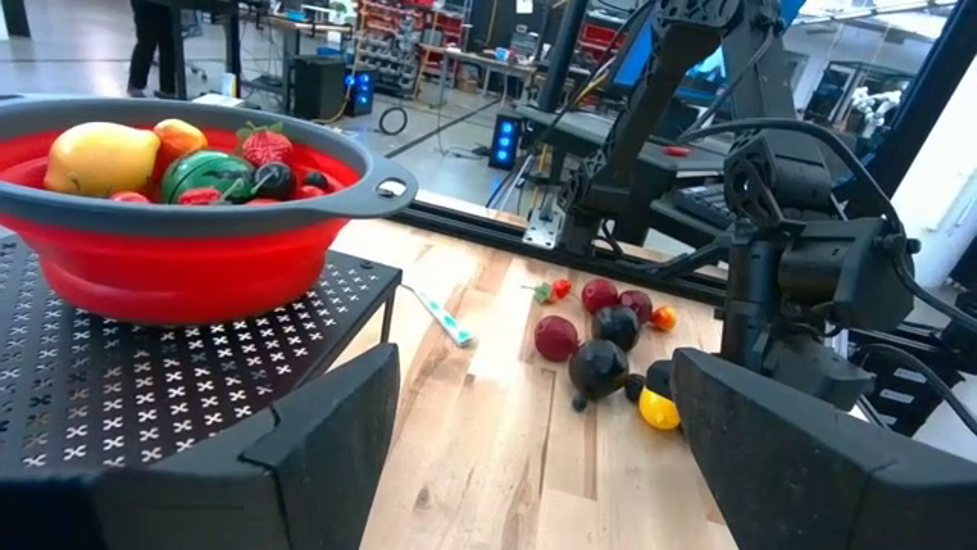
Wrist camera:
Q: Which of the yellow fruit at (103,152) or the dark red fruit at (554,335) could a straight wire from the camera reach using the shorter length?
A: The yellow fruit.
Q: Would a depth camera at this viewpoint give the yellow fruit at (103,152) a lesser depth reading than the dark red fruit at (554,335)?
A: Yes.
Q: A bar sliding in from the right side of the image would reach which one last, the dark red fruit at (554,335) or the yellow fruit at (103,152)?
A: The yellow fruit.
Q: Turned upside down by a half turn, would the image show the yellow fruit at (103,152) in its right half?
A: Yes.
